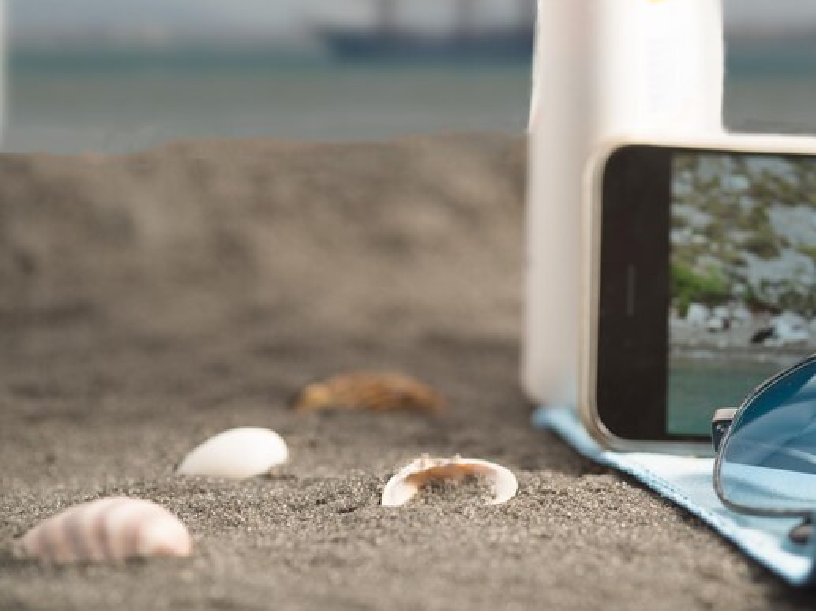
- What's the camera's distance to the point at column 731, row 378 (centimetres)?
- The point at column 731, row 378 is at a depth of 36.7 centimeters.
- Depth-wise, which is further back, the broken spiral shell near column 449, row 474 or the white seashell near column 108, row 532?
- For the broken spiral shell near column 449, row 474 versus the white seashell near column 108, row 532, the deeper object is the broken spiral shell.
- Could you estimate how far the point at column 662, row 321 is from the camera (centimetres)?
- The camera is separated from the point at column 662, row 321 by 37.1 centimeters.
